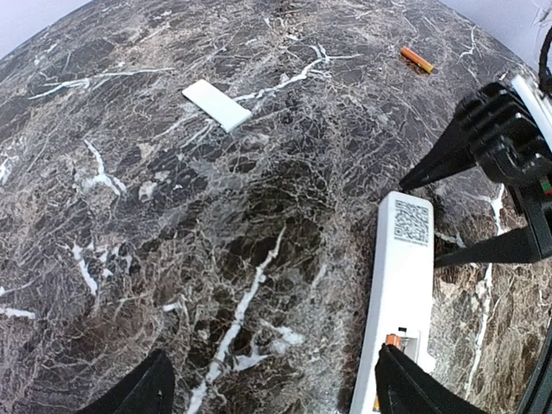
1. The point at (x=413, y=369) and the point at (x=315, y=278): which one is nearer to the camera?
the point at (x=413, y=369)
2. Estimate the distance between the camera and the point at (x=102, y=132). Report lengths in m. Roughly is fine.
around 0.22 m
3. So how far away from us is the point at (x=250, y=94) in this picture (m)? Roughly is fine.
around 0.24 m
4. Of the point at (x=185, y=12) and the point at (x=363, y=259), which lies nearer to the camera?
the point at (x=363, y=259)
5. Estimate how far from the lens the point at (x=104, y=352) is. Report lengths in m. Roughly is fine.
around 0.15 m
